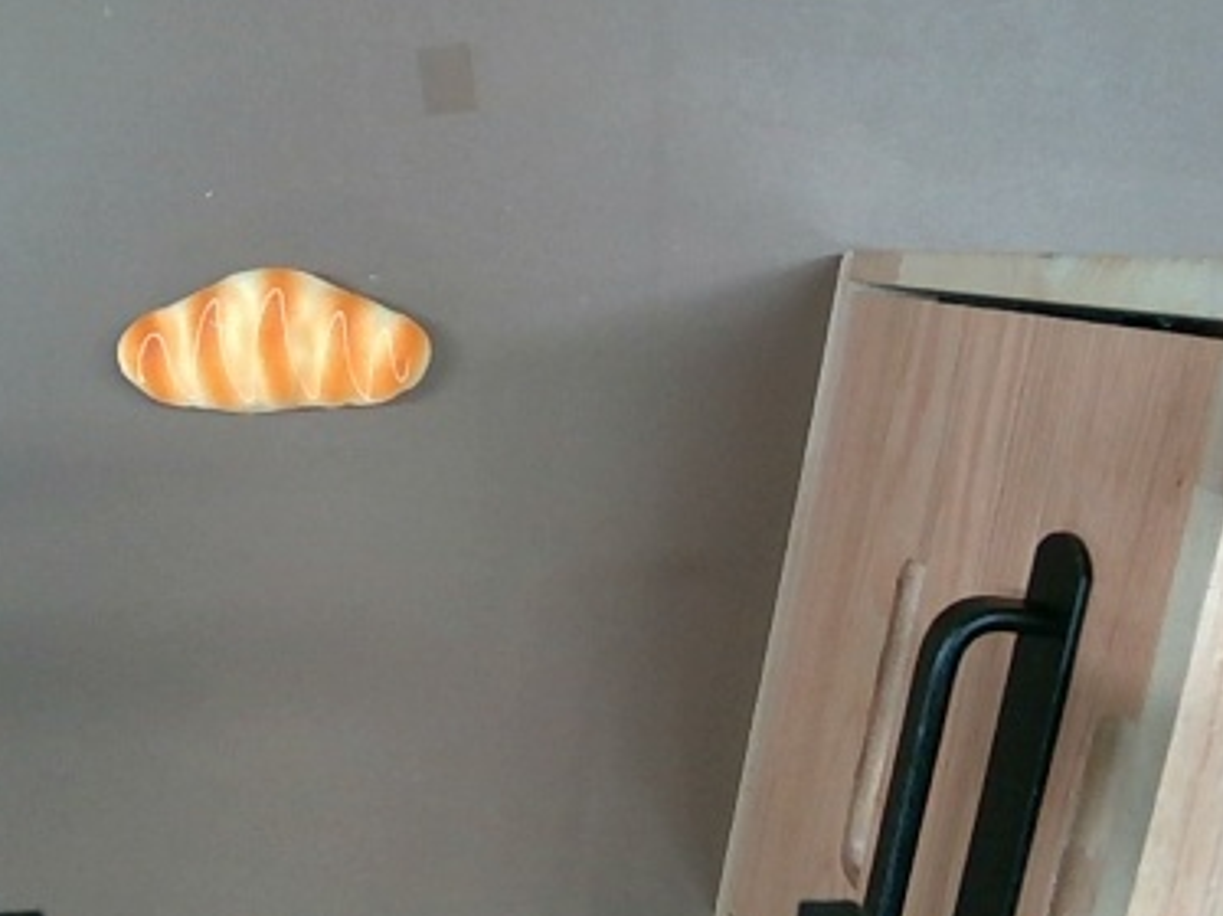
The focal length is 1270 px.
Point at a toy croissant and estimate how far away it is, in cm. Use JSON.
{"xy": [263, 341], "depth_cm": 55.0}
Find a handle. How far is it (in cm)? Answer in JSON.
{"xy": [1048, 613], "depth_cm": 34.1}
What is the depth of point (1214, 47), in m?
0.579
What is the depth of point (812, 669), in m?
0.549
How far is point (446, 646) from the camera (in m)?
0.612
